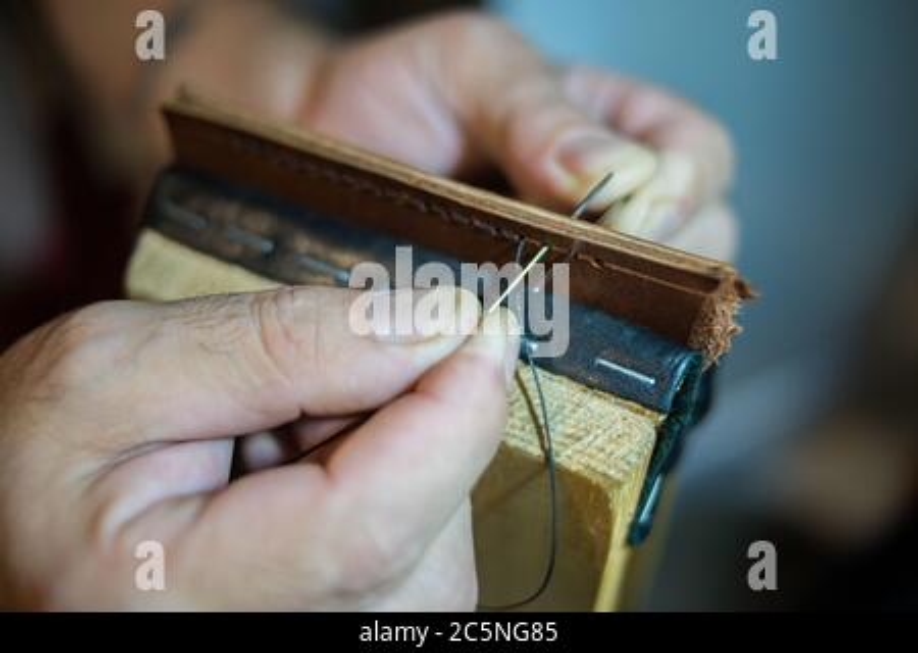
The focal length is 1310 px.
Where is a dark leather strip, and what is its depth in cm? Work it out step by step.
Location: (464, 221)
Endpoints: (170, 123), (733, 311)
Apparent size = √((733 − 170)² + (311 − 123)²) = 594 px
Actual size ≈ 11.4 cm
Distance from the camera = focal length × actual size ÷ apparent size = 1310 × 11.4 ÷ 594 = 25.1 cm
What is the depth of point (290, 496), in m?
0.22
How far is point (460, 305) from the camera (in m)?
0.23
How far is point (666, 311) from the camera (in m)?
0.24
